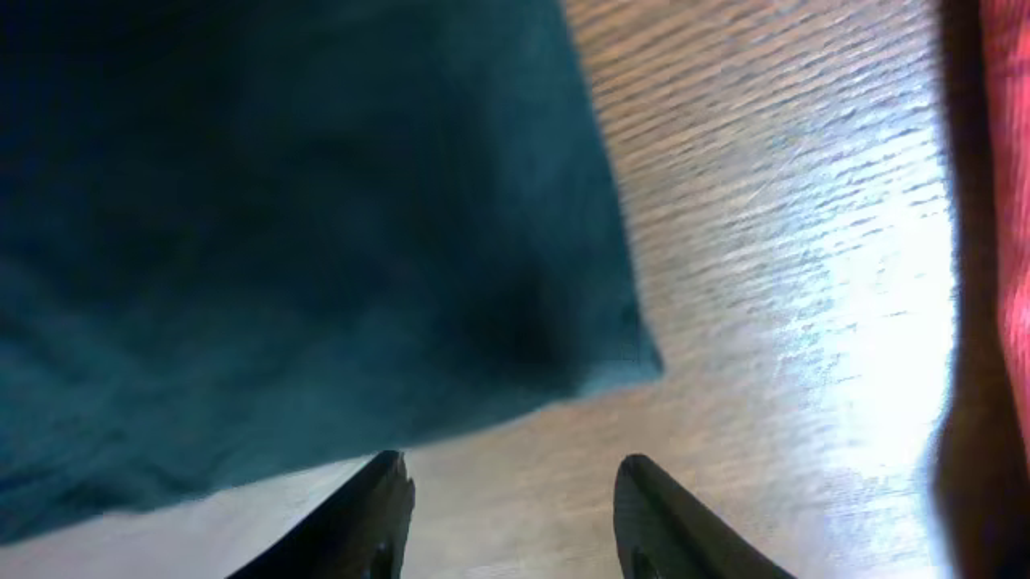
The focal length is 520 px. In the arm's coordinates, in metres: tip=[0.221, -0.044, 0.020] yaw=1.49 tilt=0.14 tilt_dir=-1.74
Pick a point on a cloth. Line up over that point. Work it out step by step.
Cloth: at (316, 272)
Going straight down, the gripper lands at: (530, 378)
Offset right in the picture ≈ -0.051 m
Offset up in the picture ≈ 0.024 m
Picture right, in the arm's axes = (cos(yaw), sin(yaw)) = (cos(1.49), sin(1.49)) = (0.081, 0.997)
Picture up, in the arm's axes = (-sin(yaw), cos(yaw)) = (-0.997, 0.081)
Move = offset right × picture right + offset up × picture up = -0.051 × (0.081, 0.997) + 0.024 × (-0.997, 0.081) = (-0.028, -0.049) m
Goal = tip + move = (0.221, -0.044) + (-0.028, -0.049) = (0.193, -0.093) m
Distance to move = √((-0.028)² + (-0.049)²) = 0.056 m
Lined up before the move (within 0.02 m)? 0.056 ≥ 0.02, so no
